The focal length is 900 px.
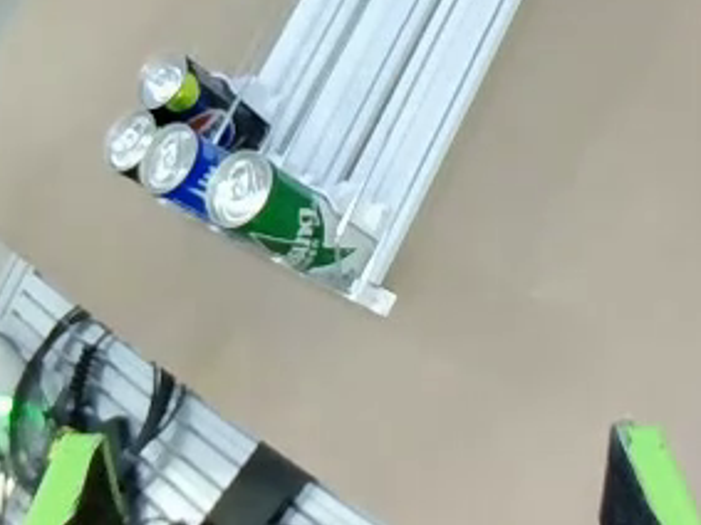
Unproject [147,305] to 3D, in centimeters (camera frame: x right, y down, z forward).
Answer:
(-17.7, 4.0, 77.8)

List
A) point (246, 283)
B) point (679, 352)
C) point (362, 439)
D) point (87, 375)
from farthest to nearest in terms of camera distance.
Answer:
point (87, 375) > point (246, 283) > point (362, 439) > point (679, 352)

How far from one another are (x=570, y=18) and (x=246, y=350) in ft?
1.162

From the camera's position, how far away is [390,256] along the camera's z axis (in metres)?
0.650

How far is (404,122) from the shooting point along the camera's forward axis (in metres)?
0.681

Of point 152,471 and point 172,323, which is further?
point 152,471

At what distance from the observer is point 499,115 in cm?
64.3

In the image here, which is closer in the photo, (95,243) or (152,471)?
(95,243)

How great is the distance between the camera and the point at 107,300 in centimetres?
80.8

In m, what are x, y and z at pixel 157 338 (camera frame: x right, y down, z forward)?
(-0.164, 0.066, 0.758)

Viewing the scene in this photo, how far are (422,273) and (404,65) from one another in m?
0.175

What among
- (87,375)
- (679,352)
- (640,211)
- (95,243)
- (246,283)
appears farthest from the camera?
(87,375)

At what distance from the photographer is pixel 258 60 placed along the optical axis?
2.631 feet

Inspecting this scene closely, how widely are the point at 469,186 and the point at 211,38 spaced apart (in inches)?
13.52

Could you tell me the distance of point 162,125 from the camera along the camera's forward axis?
0.674m

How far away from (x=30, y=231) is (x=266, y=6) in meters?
0.341

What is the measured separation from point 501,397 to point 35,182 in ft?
1.936

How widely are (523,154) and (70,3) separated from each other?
64.9 cm

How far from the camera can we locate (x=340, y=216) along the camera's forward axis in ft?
2.027

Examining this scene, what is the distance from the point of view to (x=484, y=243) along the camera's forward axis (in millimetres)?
619

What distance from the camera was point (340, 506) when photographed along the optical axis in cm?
77.2

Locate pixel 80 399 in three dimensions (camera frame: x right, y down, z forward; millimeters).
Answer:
(-304, 159, 986)

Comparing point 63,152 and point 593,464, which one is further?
point 63,152
